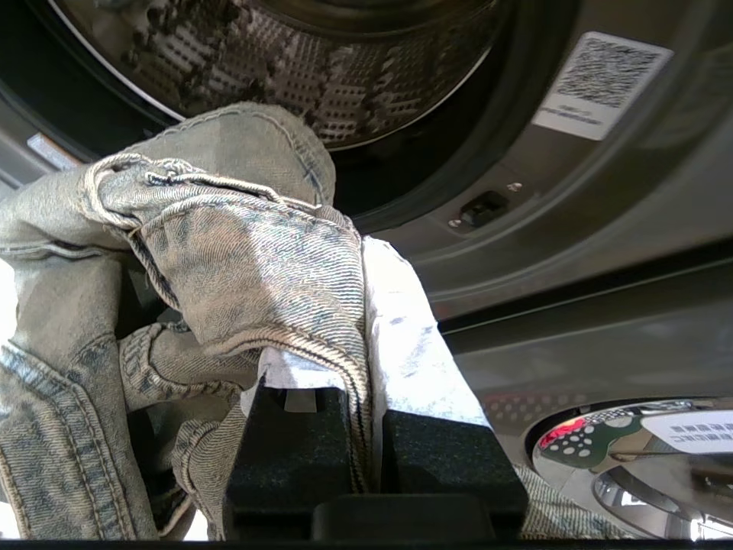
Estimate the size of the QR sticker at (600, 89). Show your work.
Real size ~ 5.9 cm
Endpoints: (574, 135), (629, 40)
Size in the image = sqrt((629 - 574)**2 + (135 - 40)**2) = 110 px
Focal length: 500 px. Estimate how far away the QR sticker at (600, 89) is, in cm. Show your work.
Depth = focal length * real size / size in the image = 500 * 5.9 / 110 = 26.8 cm
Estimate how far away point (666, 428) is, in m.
0.466
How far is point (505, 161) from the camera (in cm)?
34.5
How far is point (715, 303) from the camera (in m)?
0.328
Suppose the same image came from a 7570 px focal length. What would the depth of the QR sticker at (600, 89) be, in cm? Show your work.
Depth = focal length * real size / size in the image = 7570 * 5.9 / 110 = 406.0 cm
